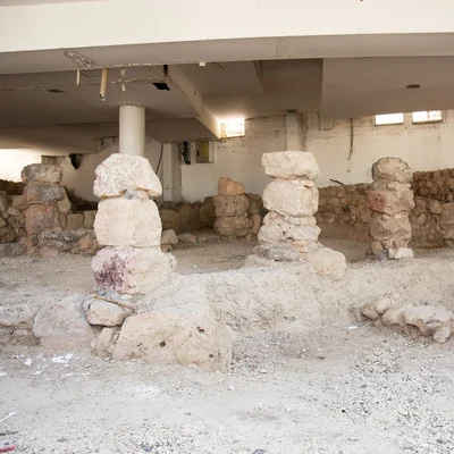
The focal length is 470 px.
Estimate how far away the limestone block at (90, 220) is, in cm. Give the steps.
Edge pixels: (89, 210), (89, 229)
Actual size: about 36.3 cm
Size in the image = 229 - 210 = 19 px
Depth = focal length * actual size / size in the image = 470 * 36.3 / 19 = 897.9 cm
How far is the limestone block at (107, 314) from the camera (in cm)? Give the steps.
Edge pixels: (86, 309), (124, 320)
Actual size: about 37.5 cm
Size in the image = sqrt((124 - 86)^2 + (320 - 309)^2) = 40 px
Depth = focal length * actual size / size in the image = 470 * 37.5 / 40 = 440.6 cm
